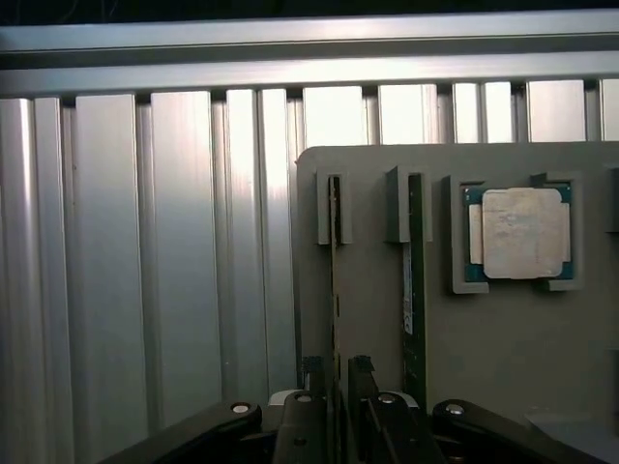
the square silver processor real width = 0.043 m
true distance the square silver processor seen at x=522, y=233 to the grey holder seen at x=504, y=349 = 0.061 m
